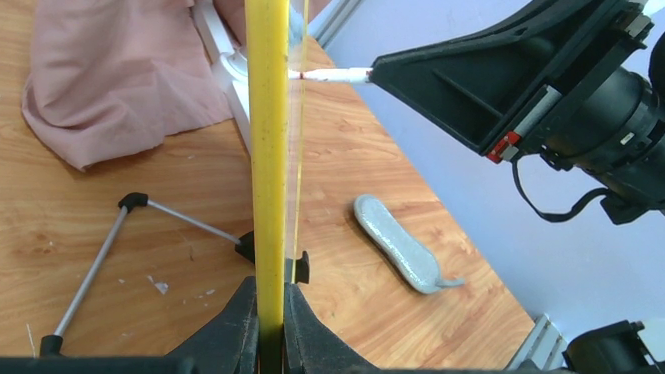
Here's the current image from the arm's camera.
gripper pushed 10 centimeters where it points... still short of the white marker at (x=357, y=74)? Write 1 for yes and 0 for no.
1
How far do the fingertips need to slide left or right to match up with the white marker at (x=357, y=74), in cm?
right: 5.0
